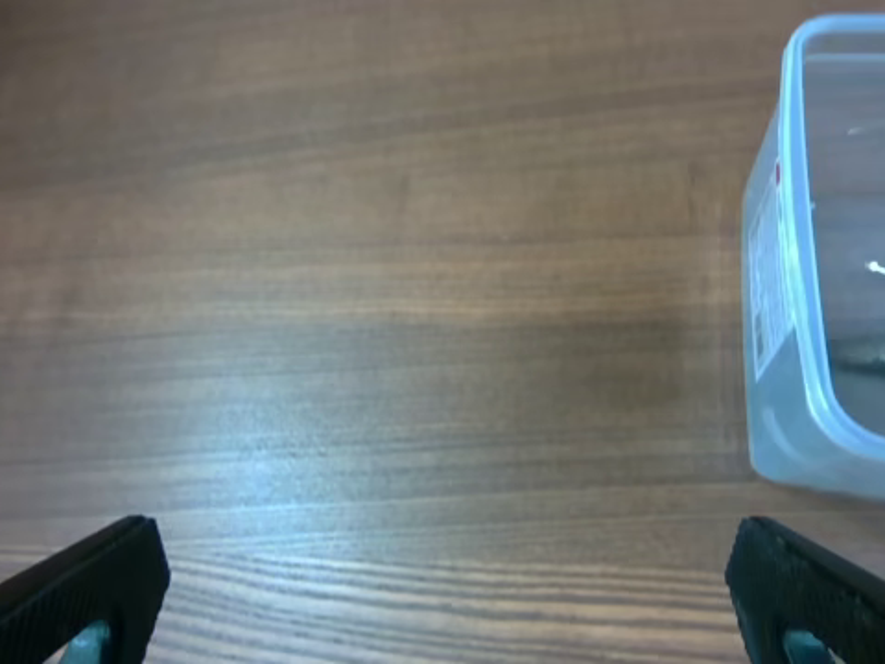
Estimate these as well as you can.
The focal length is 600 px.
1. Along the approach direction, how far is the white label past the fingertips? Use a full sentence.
Along the gripper's pointing direction, the white label lies ahead of the fingertips by 14.9 centimeters.
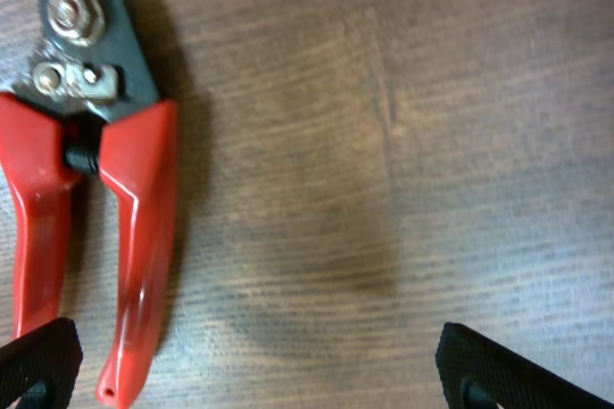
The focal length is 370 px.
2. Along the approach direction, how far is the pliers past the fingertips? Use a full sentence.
Along the gripper's pointing direction, the pliers lie ahead of the fingertips by 2.6 centimeters.
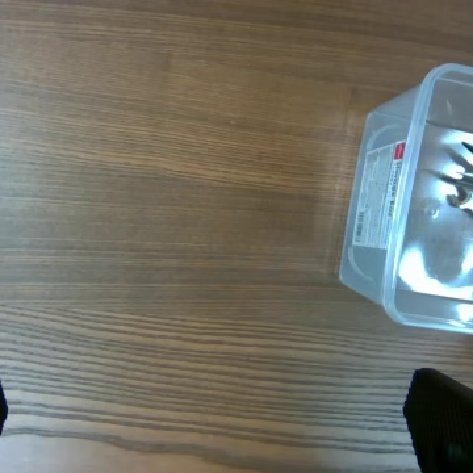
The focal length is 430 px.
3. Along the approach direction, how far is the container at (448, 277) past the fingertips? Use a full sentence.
Along the gripper's pointing direction, the container lies ahead of the fingertips by 28.4 centimeters.
